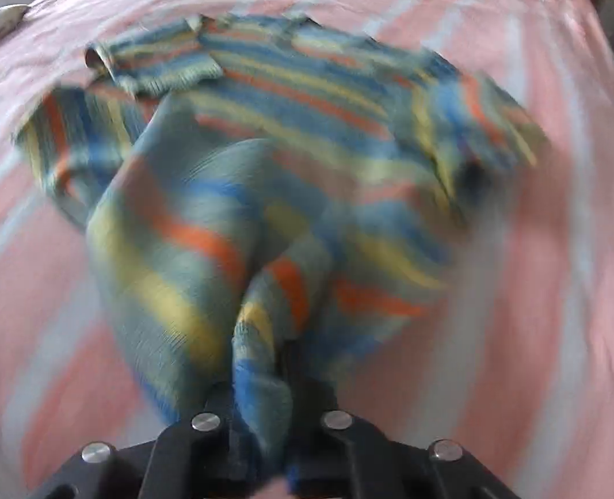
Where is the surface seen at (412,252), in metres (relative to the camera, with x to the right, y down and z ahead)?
(0.061, 0.001, 0.199)

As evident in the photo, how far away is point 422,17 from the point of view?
1.445 feet

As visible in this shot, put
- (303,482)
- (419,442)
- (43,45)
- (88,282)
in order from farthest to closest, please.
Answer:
(43,45), (88,282), (419,442), (303,482)

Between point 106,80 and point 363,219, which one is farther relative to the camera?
point 106,80

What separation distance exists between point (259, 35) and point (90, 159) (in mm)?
252

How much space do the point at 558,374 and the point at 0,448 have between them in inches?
13.46

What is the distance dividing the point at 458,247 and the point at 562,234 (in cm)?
10.0

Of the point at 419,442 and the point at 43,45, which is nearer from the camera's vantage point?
the point at 419,442

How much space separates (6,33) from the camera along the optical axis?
0.474 m

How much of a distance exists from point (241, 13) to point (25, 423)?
508mm

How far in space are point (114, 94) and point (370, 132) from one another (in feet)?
0.767

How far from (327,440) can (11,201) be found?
0.293 metres

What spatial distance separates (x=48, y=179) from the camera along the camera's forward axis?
0.210 meters

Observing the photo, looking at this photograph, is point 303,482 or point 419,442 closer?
point 303,482

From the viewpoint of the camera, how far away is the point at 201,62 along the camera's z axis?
0.306 meters

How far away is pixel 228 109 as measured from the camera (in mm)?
263

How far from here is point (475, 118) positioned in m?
0.252

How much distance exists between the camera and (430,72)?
31.6 centimetres

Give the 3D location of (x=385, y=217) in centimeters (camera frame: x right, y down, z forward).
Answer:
(4.7, -1.9, 20.5)

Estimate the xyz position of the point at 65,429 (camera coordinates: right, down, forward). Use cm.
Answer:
(-12.8, 9.8, 14.0)

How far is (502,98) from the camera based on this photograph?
0.279m

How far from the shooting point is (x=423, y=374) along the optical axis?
0.555 feet

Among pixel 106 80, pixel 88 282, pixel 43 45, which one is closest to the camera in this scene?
pixel 88 282
